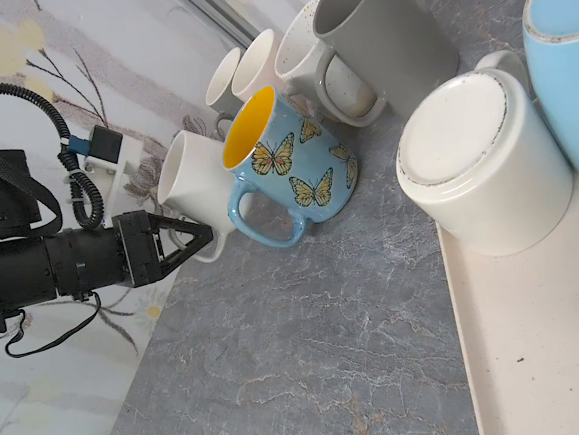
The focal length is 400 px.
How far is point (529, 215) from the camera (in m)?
0.239
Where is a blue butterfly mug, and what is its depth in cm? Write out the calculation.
Position in the image: (287, 160)
Opposite edges: (227, 137), (332, 216)
Apparent span = √((332 − 227)² + (216 − 137)²) = 131 px
Real span ≈ 13.0 cm
Depth = focal length × real span ÷ apparent span = 400 × 13.0 ÷ 131 = 39.7 cm
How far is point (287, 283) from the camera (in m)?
0.455
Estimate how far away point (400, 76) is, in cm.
35.5
